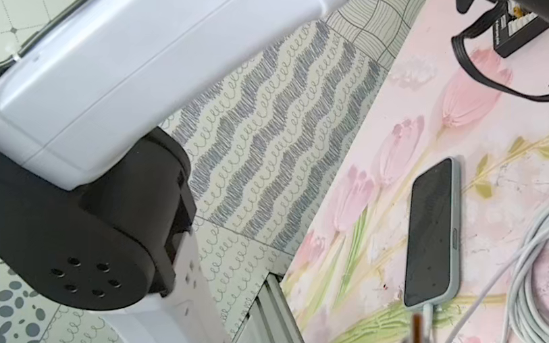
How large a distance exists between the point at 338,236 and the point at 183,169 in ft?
1.182

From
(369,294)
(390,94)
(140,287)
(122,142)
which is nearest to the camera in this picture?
(122,142)

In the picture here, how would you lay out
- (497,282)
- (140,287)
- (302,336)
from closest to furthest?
(140,287) → (497,282) → (302,336)

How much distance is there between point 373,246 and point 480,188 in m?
0.178

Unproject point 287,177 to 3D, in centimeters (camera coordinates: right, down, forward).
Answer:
(2.9, 0.9, 80.1)

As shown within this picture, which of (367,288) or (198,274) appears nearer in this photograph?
(198,274)

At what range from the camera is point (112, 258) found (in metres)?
0.276

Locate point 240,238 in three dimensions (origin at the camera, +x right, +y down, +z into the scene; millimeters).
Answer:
(-46, 103, 811)

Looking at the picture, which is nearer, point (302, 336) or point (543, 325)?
point (543, 325)

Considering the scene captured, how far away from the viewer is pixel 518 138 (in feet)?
1.306

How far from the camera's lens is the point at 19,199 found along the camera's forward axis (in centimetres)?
25.7

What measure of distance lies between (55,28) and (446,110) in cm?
42.2

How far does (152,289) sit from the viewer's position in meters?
0.330

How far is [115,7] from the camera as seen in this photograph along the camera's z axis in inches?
8.25

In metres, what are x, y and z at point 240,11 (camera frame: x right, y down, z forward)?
(-0.012, -0.062, 0.197)

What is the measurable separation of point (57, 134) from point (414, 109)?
466 millimetres

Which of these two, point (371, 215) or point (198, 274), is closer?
point (198, 274)

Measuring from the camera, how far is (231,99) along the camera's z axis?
0.757 metres

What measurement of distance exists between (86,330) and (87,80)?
2.147 ft

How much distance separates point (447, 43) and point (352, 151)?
8.94 inches

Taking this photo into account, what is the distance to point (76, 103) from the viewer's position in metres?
0.238

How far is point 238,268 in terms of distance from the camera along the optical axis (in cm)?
82.3

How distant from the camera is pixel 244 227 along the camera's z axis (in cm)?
80.7
